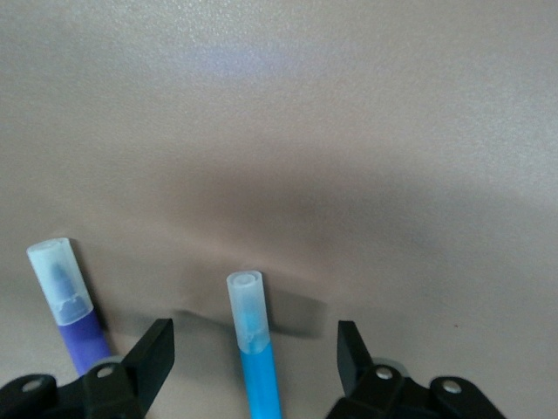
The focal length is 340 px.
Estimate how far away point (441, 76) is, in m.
0.130
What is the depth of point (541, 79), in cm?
13.1
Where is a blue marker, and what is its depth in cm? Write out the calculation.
Position in the image: (245, 285)
Edges: (240, 348), (270, 343)
Span in the image = sqrt((270 - 240)**2 + (348 - 343)**2) = 30 px
True span ~ 1.4 cm
Distance from the camera = focal length * true span / span in the image = 340 * 1.4 / 30 = 15.9 cm
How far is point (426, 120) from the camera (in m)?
0.135
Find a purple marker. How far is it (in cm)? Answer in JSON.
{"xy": [51, 257], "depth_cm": 14.1}
